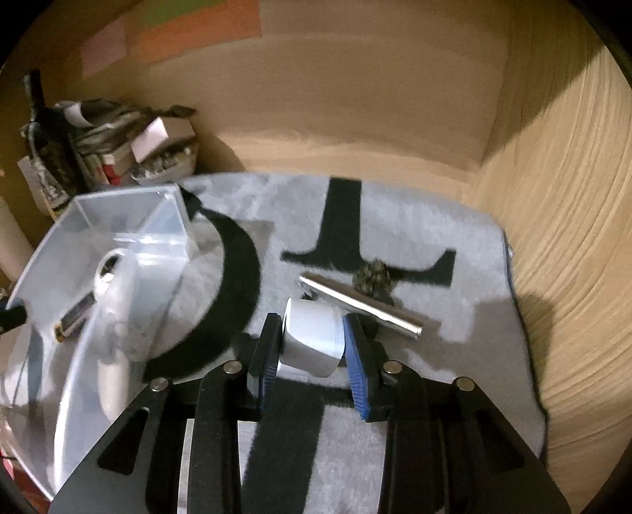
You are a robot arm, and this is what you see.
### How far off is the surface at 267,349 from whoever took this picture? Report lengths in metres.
0.088 m

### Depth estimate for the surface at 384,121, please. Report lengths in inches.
10.5 in

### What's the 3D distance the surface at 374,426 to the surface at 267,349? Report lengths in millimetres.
101 mm

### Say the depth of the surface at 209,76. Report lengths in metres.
0.243 m

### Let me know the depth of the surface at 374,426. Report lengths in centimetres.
12.8 cm

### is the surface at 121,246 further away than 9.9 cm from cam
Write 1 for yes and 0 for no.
1

